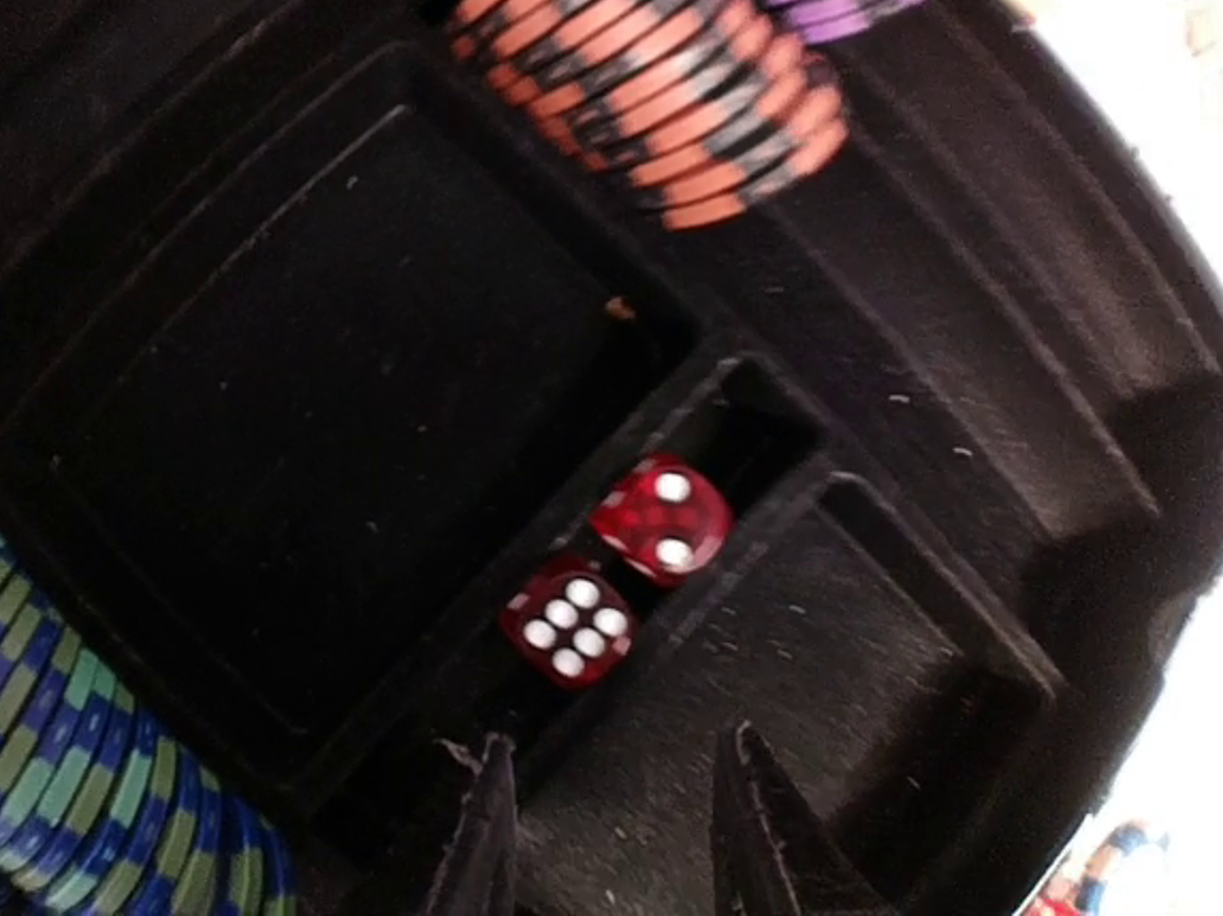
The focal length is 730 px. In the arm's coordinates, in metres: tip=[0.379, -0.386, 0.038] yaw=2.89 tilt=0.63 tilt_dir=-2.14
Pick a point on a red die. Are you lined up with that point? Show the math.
Red die: at (664, 515)
Going straight down, the gripper lands at: (600, 738)
Offset right in the image ≈ 0.008 m
Offset up in the image ≈ 0.035 m
Image right, in the arm's axes = (cos(yaw), sin(yaw)) = (cos(2.89), sin(2.89)) = (-0.969, 0.249)
Image up, in the arm's axes = (-sin(yaw), cos(yaw)) = (-0.249, -0.969)
Move = offset right × image right + offset up × image up = 0.008 × (-0.969, 0.249) + 0.035 × (-0.249, -0.969) = (-0.016, -0.032) m
Goal = tip + move = (0.379, -0.386) + (-0.016, -0.032) = (0.363, -0.418) m
Distance to move = √((-0.016)² + (-0.032)²) = 0.036 m
Lined up (within 0.02 m)? 0.036 ≥ 0.02, so no
